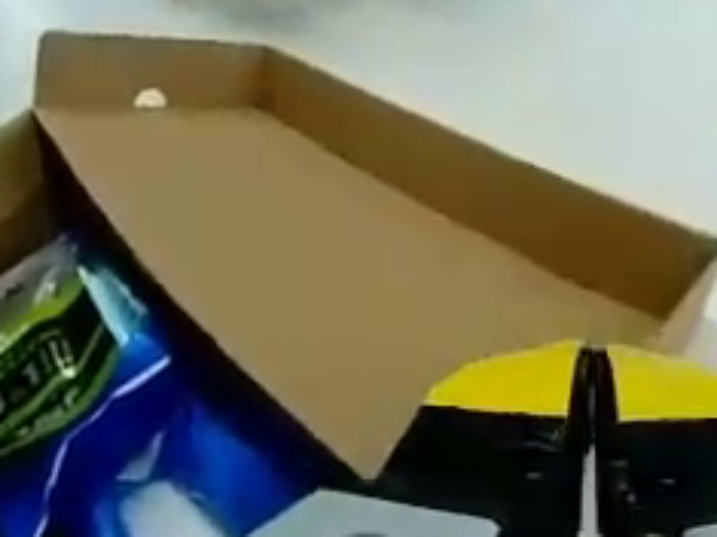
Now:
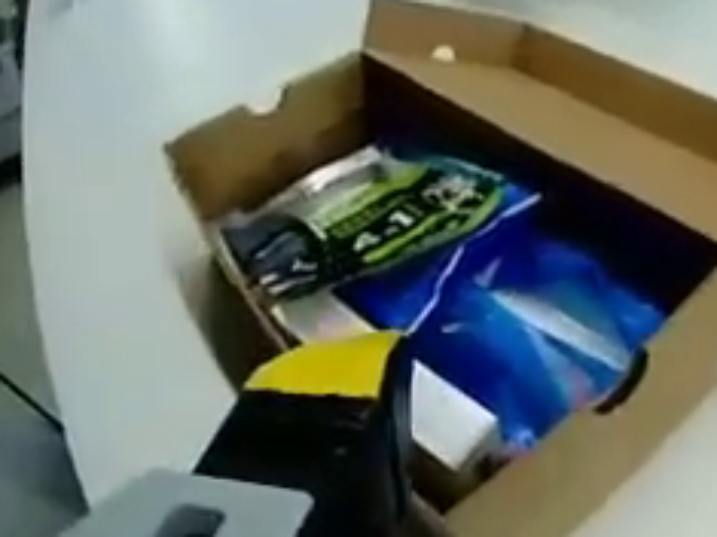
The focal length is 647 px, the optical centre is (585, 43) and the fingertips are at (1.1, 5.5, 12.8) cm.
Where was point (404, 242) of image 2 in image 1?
[20, 420]
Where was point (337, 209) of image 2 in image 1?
out of view
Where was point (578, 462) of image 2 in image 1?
out of view
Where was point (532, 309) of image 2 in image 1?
[174, 528]
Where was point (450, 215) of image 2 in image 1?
[71, 379]
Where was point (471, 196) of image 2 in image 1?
[94, 352]
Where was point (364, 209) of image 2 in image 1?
[9, 349]
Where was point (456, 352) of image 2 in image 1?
out of view
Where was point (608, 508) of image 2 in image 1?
out of view
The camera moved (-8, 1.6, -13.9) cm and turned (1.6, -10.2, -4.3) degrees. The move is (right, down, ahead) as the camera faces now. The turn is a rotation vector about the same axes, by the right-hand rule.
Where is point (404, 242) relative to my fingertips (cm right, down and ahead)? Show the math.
Same point in image 1: (20, 420)
Lens distortion: too large to triangulate
Depth by eye ≈ 28.6 cm
Right of the camera ≈ -8.5 cm
Down from the camera ≈ 9.4 cm
Offset = (right, down, depth) − fingertips = (-8.5, 9.4, 28.6) − (1.1, 5.5, 12.8) = (-9.6, 3.9, 15.8) cm
Between the fingers? no
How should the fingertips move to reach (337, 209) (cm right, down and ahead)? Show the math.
Same point in image 1: out of view, so can't triangulate
Depth by eye ≈ 33.0 cm
Right of the camera ≈ -13.7 cm
Down from the camera ≈ 9.2 cm
Offset = (right, down, depth) − fingertips = (-13.7, 9.2, 33.0) − (1.1, 5.5, 12.8) = (-14.8, 3.7, 20.2) cm
Between the fingers? no
